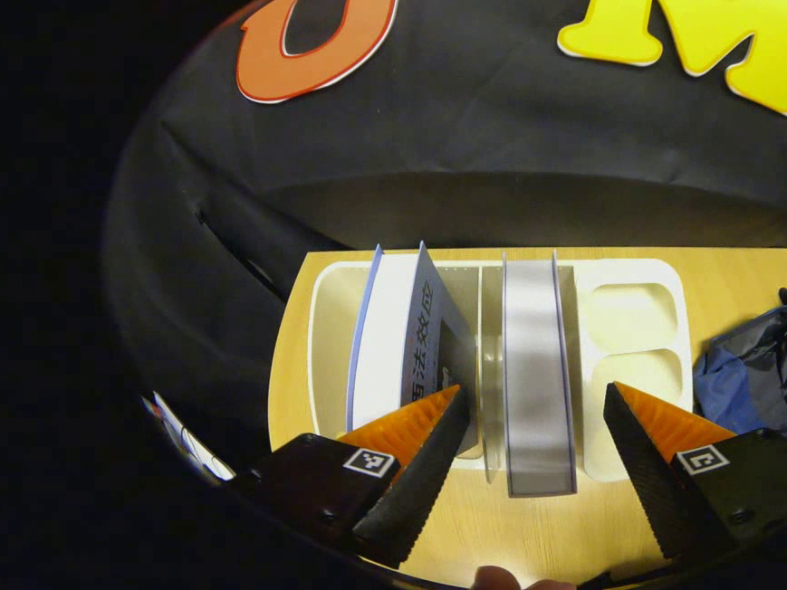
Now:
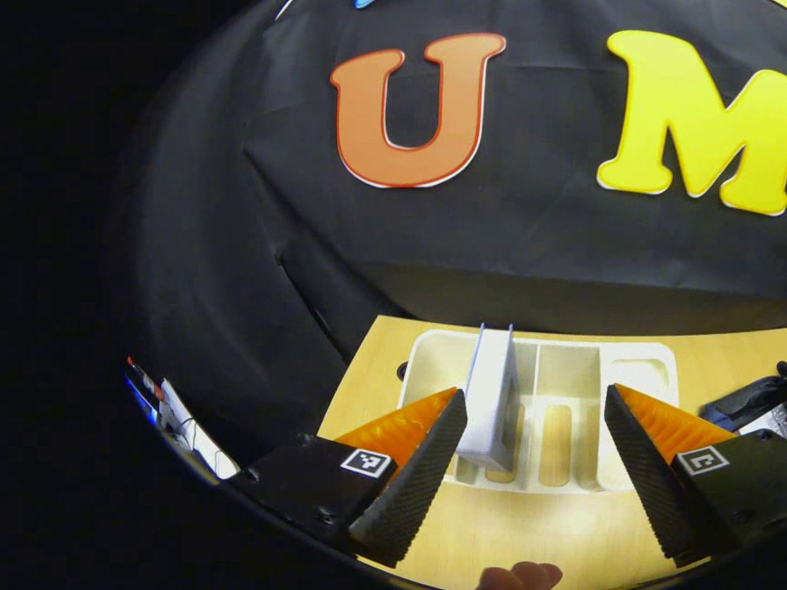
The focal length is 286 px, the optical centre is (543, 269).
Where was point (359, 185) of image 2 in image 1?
[256, 108]
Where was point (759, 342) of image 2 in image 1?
[758, 264]
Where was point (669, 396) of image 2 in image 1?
[674, 334]
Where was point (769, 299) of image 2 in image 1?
[770, 211]
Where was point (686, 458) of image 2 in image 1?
on the gripper
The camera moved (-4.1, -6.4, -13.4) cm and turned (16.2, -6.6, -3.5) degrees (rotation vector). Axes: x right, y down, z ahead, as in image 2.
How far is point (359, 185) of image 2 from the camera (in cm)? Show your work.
Same point in image 1: (256, 108)
Lens distortion: too large to triangulate
Estimated depth ≈ 40.6 cm
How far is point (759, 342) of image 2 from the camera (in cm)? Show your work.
Same point in image 1: (758, 264)
Lens distortion: too large to triangulate
Estimated depth ≈ 53.1 cm
